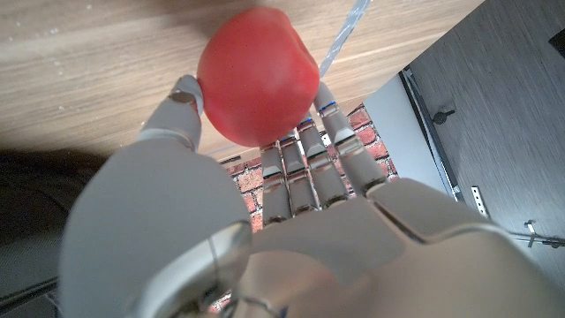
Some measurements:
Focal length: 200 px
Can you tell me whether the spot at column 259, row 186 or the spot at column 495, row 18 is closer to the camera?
I'd say the spot at column 259, row 186.
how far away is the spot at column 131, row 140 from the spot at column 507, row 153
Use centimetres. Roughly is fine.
About 179 centimetres apart.
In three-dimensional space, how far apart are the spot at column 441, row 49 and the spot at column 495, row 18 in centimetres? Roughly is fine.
29 centimetres or so.
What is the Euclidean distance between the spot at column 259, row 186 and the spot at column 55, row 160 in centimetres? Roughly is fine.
Estimated: 53 centimetres.
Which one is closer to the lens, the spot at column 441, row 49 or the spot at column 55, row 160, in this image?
Pretty sure it's the spot at column 55, row 160.
